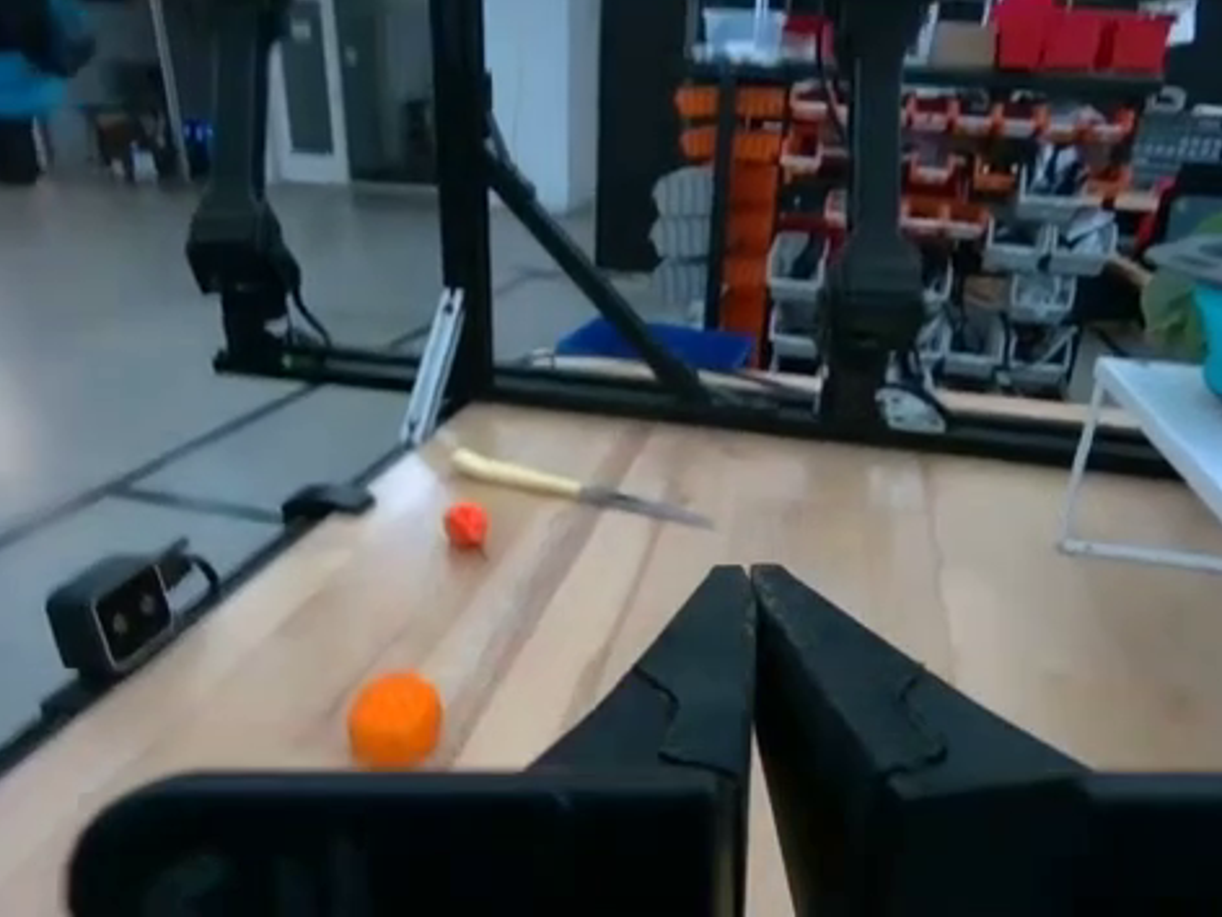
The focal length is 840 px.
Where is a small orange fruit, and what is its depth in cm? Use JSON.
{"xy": [394, 713], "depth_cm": 37.1}
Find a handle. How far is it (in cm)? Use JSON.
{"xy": [493, 472], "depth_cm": 64.6}
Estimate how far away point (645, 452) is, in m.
0.718
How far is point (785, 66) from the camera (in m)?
2.356
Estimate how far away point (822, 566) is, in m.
0.555
